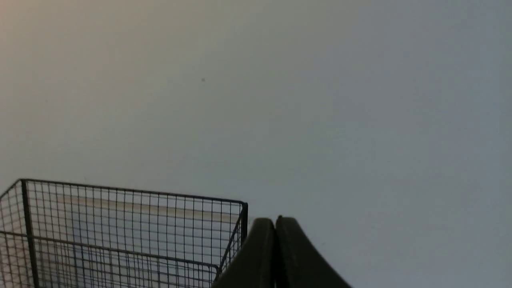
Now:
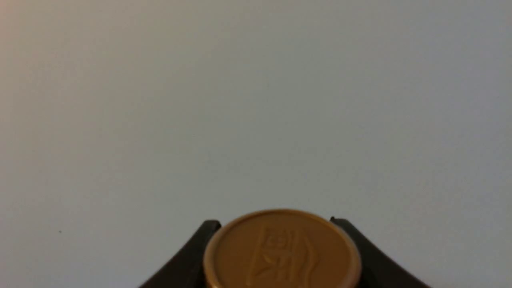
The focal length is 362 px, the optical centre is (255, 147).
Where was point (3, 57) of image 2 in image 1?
out of view
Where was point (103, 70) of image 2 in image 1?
out of view
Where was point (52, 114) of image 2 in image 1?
out of view
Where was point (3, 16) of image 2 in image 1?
out of view
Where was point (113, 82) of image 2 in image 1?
out of view
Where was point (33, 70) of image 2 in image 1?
out of view
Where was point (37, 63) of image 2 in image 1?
out of view
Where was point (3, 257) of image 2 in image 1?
out of view
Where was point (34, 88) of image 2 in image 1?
out of view
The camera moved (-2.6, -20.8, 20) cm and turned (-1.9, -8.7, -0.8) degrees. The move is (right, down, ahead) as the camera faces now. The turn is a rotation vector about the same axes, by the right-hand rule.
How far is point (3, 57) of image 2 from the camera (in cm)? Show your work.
Same point in image 1: out of view, so can't triangulate
Depth ≈ 33.9 cm
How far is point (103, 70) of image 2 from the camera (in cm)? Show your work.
Same point in image 1: out of view, so can't triangulate
Depth ≈ 31.5 cm
